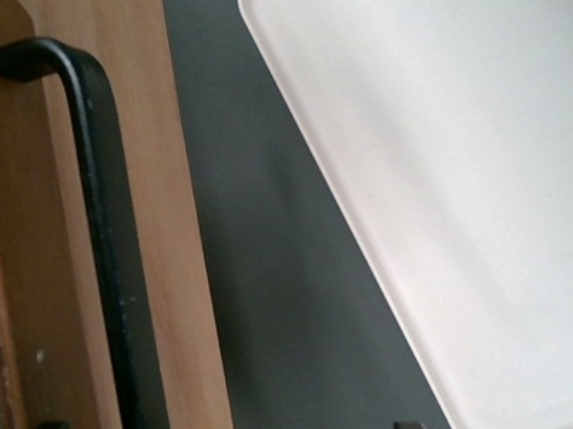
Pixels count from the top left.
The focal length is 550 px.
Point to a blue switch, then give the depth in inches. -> This image doesn't seem to have a blue switch in it.
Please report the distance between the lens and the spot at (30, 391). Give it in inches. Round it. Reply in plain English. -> The spot at (30, 391) appears at a camera distance of 5 inches.
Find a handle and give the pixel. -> (120, 315)
